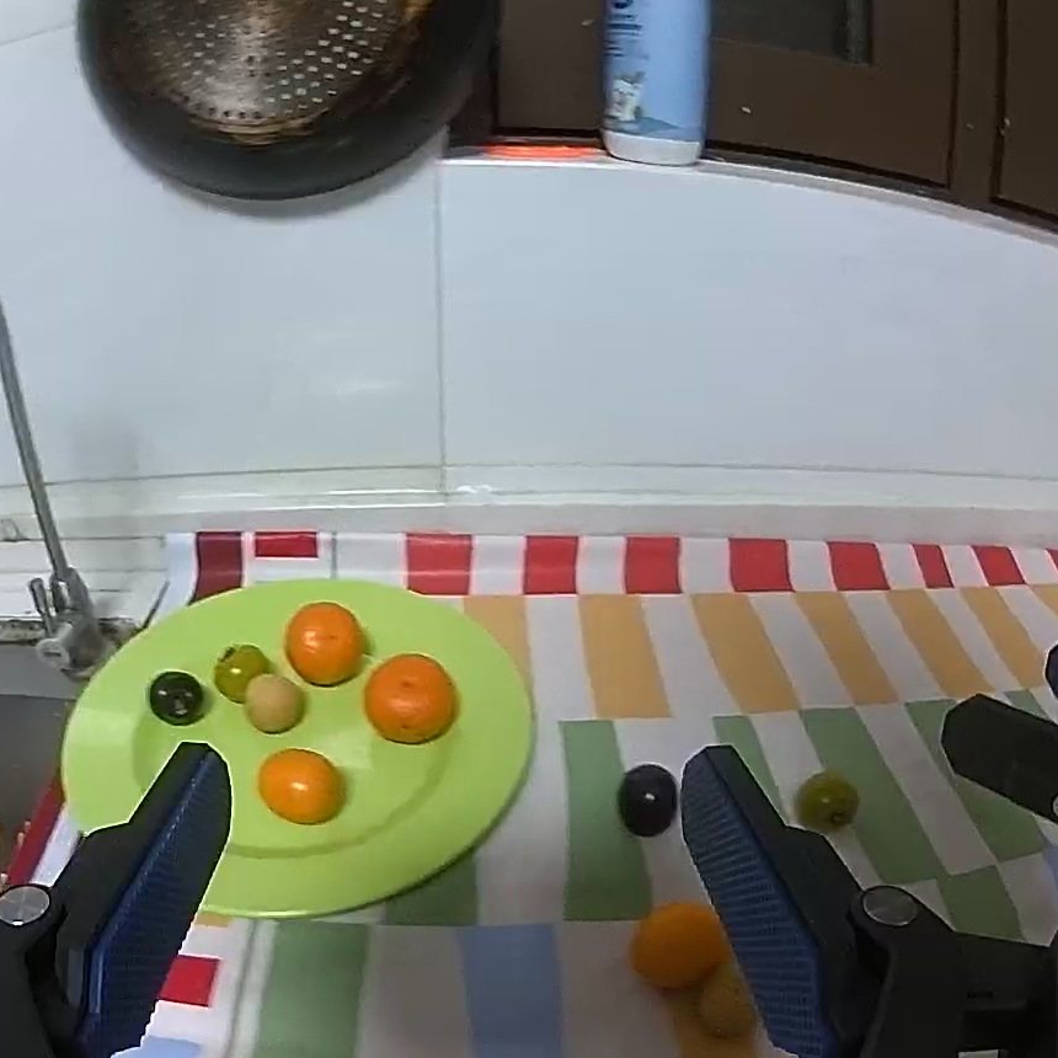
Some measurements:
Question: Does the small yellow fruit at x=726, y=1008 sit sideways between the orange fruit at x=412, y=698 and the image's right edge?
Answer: yes

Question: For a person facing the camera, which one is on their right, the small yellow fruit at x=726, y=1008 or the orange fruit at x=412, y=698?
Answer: the orange fruit

